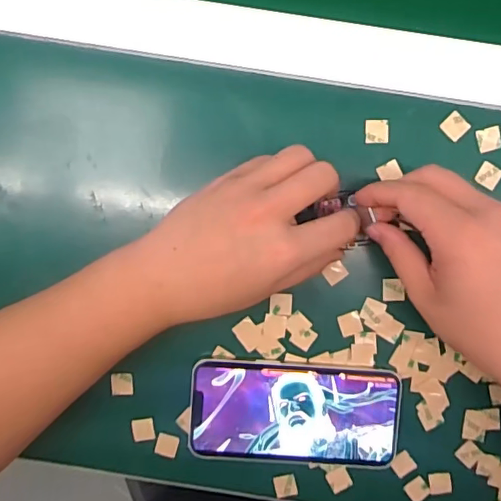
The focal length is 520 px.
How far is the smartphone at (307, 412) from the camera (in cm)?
36.5
